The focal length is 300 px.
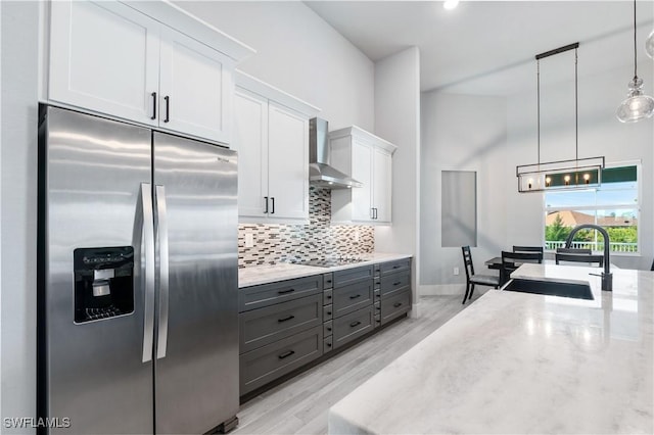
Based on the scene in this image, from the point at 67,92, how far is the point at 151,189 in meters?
0.52

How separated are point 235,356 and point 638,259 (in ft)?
19.6

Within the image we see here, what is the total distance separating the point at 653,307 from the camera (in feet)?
4.31

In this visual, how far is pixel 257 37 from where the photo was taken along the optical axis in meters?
2.96

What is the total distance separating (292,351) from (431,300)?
353 centimetres

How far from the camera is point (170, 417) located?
1576 millimetres

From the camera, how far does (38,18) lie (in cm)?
125

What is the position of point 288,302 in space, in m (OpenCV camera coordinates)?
(-0.31, 0.69, 2.42)

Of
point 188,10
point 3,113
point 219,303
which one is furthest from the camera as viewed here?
point 188,10

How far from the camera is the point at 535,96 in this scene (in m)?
5.51

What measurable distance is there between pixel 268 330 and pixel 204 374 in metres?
0.60

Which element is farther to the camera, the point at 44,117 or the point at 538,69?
the point at 538,69

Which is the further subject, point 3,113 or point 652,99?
point 652,99

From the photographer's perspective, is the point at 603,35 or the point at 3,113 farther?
the point at 603,35

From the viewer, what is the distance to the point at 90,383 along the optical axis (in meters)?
1.32

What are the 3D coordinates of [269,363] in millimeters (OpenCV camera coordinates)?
(-442, 1115, 2281)

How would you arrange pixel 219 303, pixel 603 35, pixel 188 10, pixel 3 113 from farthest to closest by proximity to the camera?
pixel 603 35, pixel 188 10, pixel 219 303, pixel 3 113

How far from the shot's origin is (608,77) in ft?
15.9

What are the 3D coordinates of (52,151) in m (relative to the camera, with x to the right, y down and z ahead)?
(-1.15, -0.28, 1.24)

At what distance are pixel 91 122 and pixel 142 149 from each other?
0.22 meters

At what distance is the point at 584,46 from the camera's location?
423 cm

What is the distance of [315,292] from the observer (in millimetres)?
2670

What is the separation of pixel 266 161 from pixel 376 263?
1.77 metres
